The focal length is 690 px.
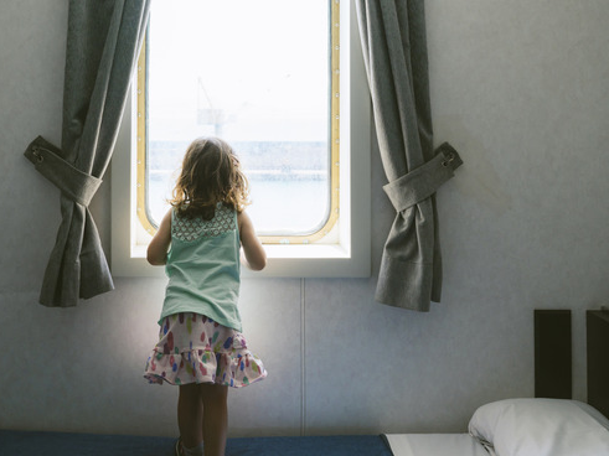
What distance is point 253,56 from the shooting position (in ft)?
8.85

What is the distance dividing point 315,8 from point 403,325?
4.13 ft

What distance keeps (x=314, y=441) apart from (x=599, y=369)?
1.05 metres

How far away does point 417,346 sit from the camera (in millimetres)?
2563

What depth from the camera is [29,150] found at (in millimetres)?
2453

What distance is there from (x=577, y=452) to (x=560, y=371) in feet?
2.15

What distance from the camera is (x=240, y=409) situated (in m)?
2.55

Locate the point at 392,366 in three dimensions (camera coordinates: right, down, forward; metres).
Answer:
(0.33, 0.51, 2.56)

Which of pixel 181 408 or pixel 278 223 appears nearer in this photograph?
pixel 181 408

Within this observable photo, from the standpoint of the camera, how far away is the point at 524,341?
8.45 ft

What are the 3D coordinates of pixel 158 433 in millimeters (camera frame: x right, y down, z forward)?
(-537, 754, 2550)

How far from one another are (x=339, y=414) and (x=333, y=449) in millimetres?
224

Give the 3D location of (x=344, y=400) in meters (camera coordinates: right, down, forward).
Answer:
(0.15, 0.64, 2.56)

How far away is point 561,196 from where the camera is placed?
8.36 ft

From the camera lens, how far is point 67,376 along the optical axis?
254 cm

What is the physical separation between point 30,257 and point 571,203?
1.98m

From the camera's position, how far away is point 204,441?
214 centimetres

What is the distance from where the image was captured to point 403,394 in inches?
101

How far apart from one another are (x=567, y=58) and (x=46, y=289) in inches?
79.9
